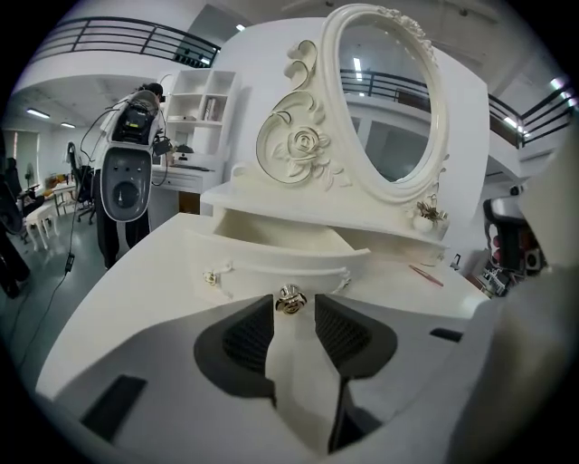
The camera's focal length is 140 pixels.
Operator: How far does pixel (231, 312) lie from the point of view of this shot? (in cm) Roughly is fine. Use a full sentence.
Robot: Pixel (231, 312) appears at a camera distance of 7 centimeters.
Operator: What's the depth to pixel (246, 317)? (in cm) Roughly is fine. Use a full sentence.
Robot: Pixel (246, 317) appears at a camera distance of 7 centimeters.
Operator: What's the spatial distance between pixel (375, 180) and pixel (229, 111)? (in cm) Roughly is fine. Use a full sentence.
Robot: The actual distance between pixel (375, 180) and pixel (229, 111) is close to 168 centimeters.
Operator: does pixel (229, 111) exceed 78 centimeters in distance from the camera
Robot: Yes.
